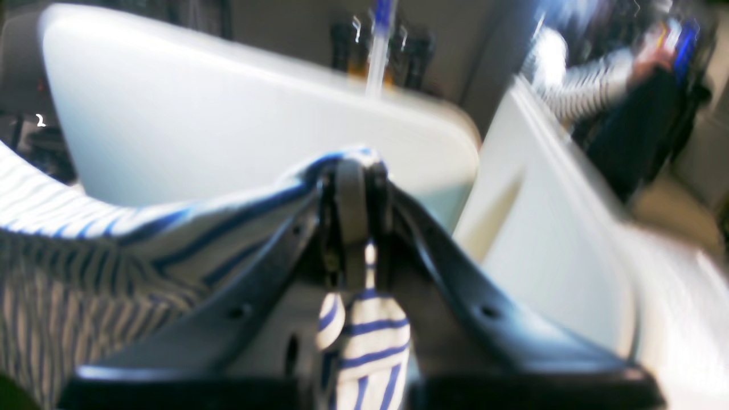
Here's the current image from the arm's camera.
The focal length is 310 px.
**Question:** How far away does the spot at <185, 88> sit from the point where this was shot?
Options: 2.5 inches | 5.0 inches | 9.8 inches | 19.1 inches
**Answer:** 19.1 inches

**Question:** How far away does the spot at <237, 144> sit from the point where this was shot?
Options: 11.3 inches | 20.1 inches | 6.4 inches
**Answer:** 20.1 inches

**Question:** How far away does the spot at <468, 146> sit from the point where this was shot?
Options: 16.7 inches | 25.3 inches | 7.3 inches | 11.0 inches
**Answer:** 16.7 inches

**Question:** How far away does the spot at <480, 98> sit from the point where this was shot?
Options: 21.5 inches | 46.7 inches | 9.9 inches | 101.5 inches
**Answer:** 46.7 inches

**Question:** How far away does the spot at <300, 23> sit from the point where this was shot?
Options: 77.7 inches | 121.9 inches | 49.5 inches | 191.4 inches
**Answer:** 49.5 inches

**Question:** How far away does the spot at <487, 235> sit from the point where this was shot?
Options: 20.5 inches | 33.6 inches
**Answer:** 20.5 inches

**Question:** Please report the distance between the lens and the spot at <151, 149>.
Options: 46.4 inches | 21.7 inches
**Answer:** 21.7 inches

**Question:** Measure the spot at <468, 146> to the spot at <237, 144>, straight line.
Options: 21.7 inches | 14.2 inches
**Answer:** 14.2 inches

